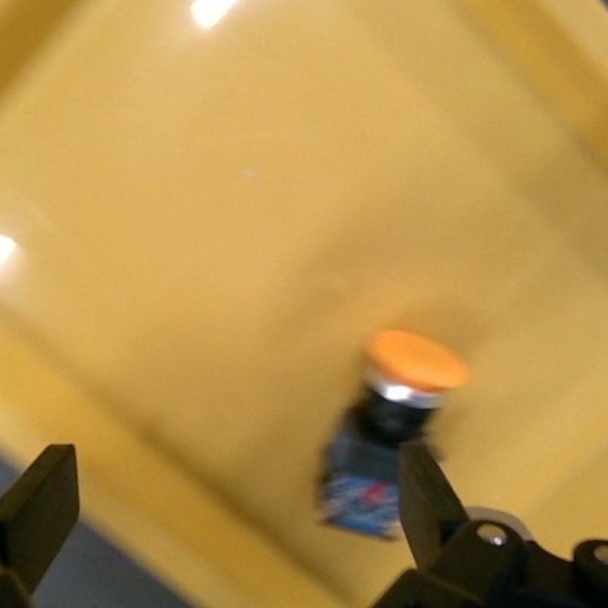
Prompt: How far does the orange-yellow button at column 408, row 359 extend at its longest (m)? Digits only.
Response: 0.042

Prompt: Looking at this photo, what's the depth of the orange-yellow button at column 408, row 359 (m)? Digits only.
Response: 0.218

